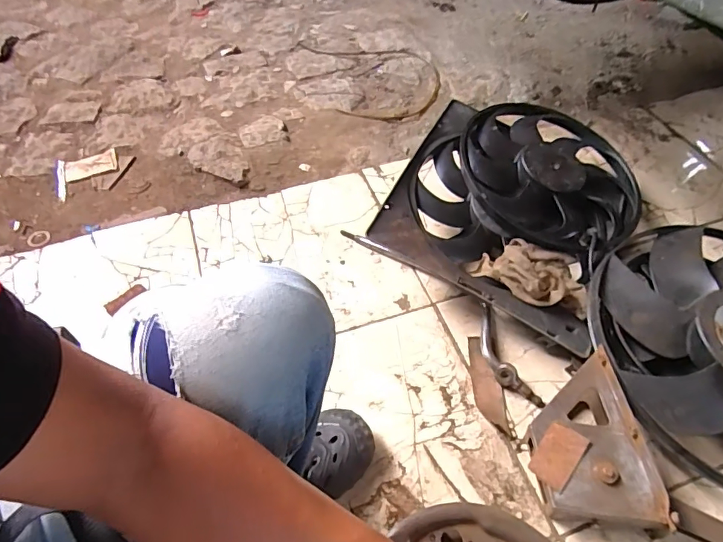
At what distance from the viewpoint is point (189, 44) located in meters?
1.291

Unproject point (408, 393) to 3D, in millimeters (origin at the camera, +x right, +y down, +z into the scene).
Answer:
(76, 200, 757)

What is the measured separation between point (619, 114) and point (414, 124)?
515 millimetres

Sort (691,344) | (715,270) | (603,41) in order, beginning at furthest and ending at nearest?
(603,41) > (715,270) > (691,344)

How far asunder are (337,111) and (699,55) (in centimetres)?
96.8

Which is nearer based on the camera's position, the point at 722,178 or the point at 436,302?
the point at 436,302

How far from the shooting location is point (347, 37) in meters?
1.343

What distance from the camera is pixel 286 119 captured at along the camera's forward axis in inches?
45.33

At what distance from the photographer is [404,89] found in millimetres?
1228

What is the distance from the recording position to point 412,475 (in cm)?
67.9

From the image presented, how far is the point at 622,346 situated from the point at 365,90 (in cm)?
86.9

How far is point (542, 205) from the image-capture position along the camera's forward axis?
0.889 meters

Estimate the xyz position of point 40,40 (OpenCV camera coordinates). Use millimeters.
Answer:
(-887, -635, 1243)

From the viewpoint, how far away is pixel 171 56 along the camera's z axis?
1252 mm

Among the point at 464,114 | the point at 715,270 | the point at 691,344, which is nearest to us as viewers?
the point at 691,344

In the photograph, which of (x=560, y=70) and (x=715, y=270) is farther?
(x=560, y=70)

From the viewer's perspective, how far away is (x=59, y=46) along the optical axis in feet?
4.067

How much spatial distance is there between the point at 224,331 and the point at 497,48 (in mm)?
1349

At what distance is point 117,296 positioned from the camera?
2.785ft

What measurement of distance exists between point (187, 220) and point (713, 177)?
44.22 inches

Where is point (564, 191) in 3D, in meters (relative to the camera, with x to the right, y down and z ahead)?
(0.381, -0.149, 0.876)

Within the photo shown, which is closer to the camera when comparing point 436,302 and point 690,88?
point 436,302
